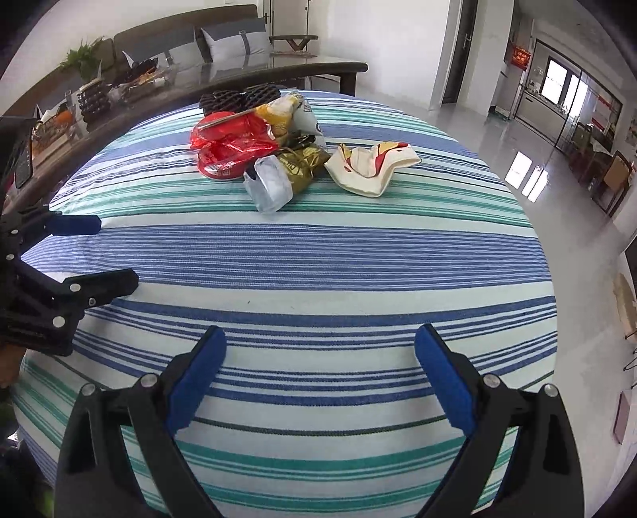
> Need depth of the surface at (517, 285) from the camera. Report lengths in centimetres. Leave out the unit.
14
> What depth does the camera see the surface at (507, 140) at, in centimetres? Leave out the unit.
190
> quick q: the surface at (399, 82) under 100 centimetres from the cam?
no
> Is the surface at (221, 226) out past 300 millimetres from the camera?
no
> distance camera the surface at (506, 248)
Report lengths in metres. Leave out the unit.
0.16
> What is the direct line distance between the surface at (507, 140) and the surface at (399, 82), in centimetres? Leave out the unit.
140
